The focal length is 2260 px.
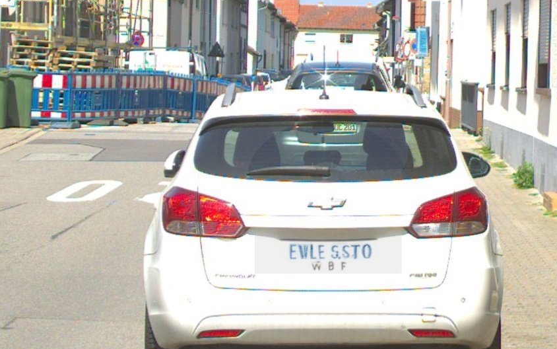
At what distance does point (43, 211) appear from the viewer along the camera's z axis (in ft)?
77.2

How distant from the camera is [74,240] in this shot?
65.6 ft

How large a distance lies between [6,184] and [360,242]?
58.8 ft

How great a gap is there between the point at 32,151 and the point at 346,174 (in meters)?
25.9

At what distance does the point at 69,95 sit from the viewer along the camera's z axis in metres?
42.9

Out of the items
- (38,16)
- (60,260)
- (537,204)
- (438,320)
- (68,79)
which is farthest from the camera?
(38,16)

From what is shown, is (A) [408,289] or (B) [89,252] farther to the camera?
(B) [89,252]

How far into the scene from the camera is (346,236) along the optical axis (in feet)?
34.6

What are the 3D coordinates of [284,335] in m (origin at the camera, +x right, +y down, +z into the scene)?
(0.03, 0.74, 10.48)

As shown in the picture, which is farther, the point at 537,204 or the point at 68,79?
the point at 68,79

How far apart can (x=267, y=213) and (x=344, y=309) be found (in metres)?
0.58

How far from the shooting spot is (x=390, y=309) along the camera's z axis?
10393 mm

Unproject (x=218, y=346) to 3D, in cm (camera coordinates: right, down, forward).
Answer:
(-28, 79, 1052)

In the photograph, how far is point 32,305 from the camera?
14933mm

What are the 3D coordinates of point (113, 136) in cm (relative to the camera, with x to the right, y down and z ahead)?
(-286, -65, 3935)

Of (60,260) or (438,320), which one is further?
(60,260)

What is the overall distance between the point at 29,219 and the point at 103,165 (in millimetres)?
10297

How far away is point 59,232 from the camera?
819 inches

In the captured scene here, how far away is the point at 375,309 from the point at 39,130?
3023 cm

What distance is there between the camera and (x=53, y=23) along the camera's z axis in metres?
49.2

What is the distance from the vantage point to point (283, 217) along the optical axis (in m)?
10.5

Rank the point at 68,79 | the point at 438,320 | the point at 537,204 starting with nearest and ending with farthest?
the point at 438,320 < the point at 537,204 < the point at 68,79

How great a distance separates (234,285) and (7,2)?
42106mm
